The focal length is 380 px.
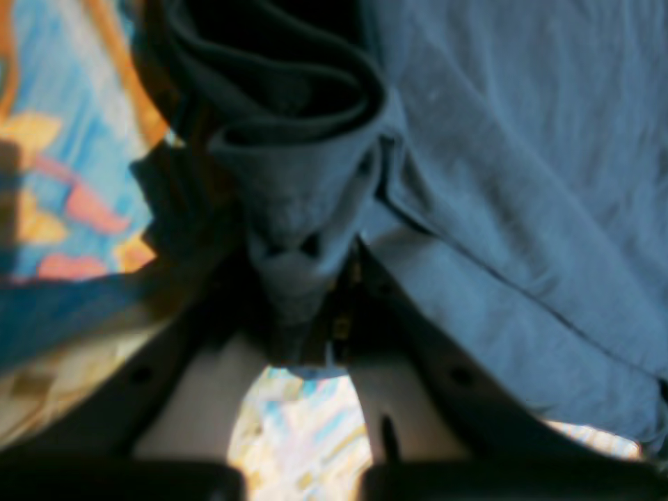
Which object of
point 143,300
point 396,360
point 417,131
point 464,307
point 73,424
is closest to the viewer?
point 73,424

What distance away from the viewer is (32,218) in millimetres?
77

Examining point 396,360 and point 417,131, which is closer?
point 396,360

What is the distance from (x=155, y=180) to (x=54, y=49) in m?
0.03

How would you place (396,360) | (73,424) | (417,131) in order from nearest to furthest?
(73,424)
(396,360)
(417,131)

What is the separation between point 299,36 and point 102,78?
0.148ft

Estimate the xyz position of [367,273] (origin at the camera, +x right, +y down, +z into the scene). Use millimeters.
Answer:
(8, 6, 92)

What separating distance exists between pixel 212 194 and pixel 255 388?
63mm

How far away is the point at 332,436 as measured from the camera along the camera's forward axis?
14.4 centimetres

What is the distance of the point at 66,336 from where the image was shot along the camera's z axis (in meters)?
0.09

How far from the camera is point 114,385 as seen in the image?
0.06m

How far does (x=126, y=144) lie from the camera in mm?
85

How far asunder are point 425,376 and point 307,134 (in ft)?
0.18

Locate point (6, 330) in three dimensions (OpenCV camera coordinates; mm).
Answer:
(-73, 18, 78)

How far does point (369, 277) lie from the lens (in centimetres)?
9.1

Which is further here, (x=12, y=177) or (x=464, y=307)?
(x=464, y=307)

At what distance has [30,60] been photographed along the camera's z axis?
0.237ft

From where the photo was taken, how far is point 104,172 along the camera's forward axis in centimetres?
8.4

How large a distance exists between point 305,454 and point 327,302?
0.247 feet

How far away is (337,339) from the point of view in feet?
0.33

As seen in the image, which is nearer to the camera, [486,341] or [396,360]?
[396,360]

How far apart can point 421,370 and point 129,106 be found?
0.08 metres

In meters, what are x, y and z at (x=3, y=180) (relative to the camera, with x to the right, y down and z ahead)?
(-0.068, -0.014, 0.073)
